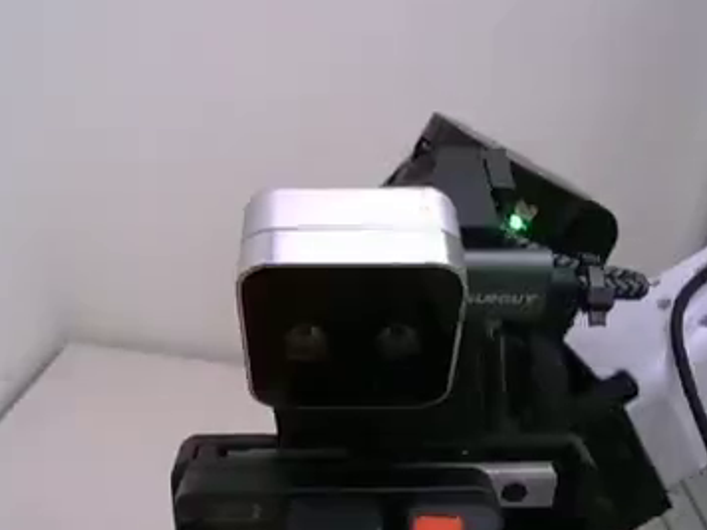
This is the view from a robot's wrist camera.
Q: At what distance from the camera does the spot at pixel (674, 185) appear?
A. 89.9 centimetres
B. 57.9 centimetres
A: A
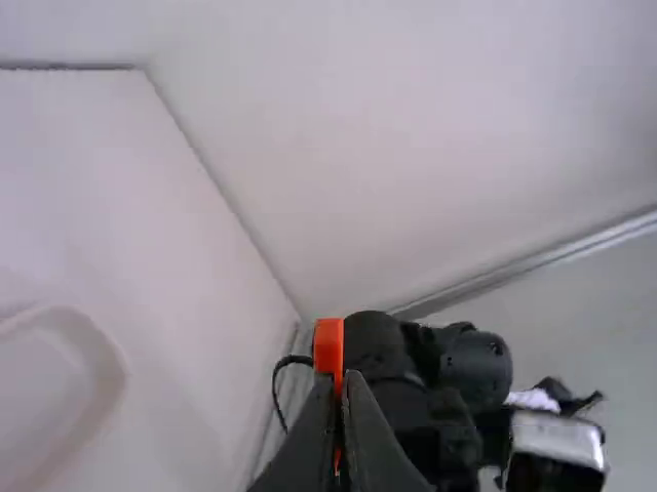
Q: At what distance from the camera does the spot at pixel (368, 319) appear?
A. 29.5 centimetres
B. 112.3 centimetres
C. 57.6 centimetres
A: A
